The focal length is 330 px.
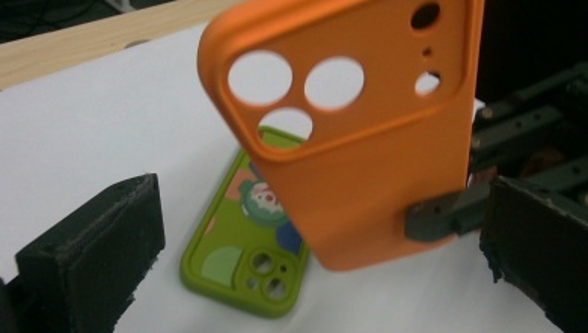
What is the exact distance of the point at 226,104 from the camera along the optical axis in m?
0.086

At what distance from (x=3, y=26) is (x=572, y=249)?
73.71 inches

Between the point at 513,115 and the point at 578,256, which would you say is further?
the point at 513,115

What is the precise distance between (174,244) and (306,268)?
0.294 ft

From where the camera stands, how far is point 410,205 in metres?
0.138

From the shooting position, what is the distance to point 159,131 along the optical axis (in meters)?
0.271

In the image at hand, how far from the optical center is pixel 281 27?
0.076m

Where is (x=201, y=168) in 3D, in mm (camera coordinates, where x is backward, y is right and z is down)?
(-258, -73, 1)

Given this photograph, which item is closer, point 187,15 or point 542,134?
point 542,134

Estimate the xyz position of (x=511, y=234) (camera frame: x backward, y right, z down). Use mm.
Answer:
(-77, 51, 16)

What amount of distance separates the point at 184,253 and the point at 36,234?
92mm

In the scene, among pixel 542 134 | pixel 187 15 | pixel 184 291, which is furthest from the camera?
pixel 187 15

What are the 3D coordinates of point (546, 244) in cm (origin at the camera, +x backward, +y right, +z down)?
(-6.9, 5.3, 1.7)

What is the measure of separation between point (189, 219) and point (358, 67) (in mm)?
294

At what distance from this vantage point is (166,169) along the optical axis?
0.817 feet

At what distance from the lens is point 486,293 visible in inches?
9.65

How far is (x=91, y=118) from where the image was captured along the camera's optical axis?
0.264 metres

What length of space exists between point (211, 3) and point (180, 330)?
0.456 meters

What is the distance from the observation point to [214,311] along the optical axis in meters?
0.193

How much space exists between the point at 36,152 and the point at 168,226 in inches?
4.49

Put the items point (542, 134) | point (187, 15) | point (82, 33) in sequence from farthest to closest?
point (187, 15) > point (82, 33) > point (542, 134)

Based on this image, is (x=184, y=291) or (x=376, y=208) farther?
(x=184, y=291)

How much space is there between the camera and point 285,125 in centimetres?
31.2
